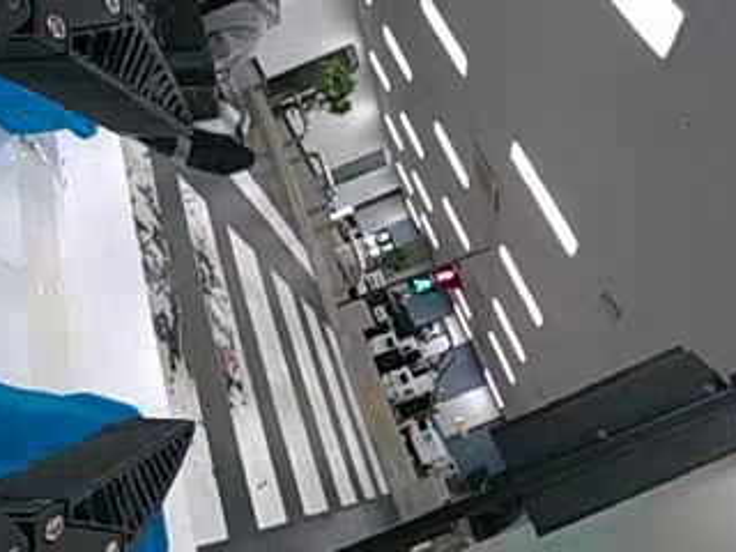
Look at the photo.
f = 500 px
How much distance lies between pixel (93, 311) and pixel (357, 438), point to point, in meters?
=> Approx. 5.34m.
Give the 3D distance separating pixel (198, 334) and pixel (311, 408). I need it in meters.
=> Approx. 1.77m.
depth from camera for pixel (198, 334)
I need it in meters.
=> Approx. 2.67m.
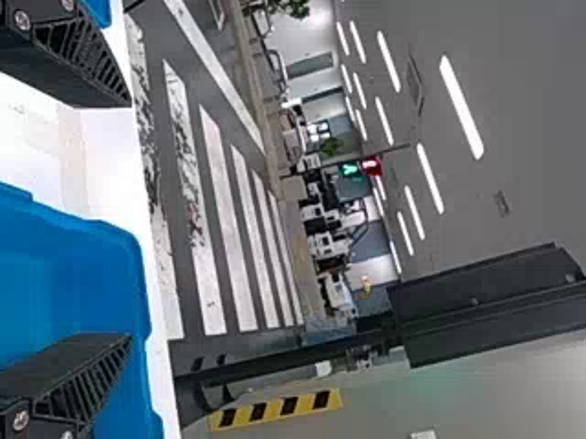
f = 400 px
How much distance lies between pixel (158, 249) and pixel (145, 141), point to point, in meters?
=> Approx. 0.72m.
Give the 3D distance separating pixel (200, 143) and pixel (456, 21). I need it in meters.
=> Approx. 2.91m.
depth from camera for pixel (456, 21)
I need it in meters.
=> Approx. 4.11m.
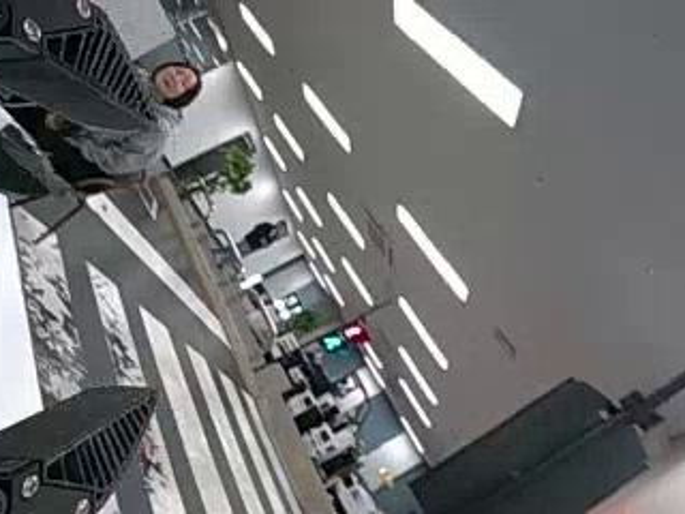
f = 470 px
How much distance lies between pixel (101, 223) and pixel (150, 491), point to point, in meters?
=> Approx. 2.43m.
Give the 3D distance separating pixel (281, 420) and pixel (444, 185). I need it in meters.
=> Approx. 4.77m.
depth from camera for pixel (444, 185)
I need it in meters.
=> Approx. 3.99m.
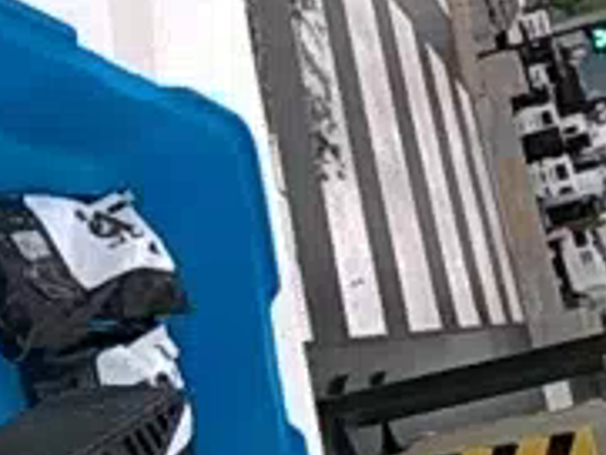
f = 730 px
How much distance lies between pixel (567, 148) and pixel (259, 15), point to point, in meters?
=> Approx. 7.36m.
Give the 3D distance separating pixel (457, 326) and pixel (75, 332). I need it in meters.
=> Approx. 3.95m.
depth from camera for pixel (282, 58)
I need it in meters.
=> Approx. 2.81m.
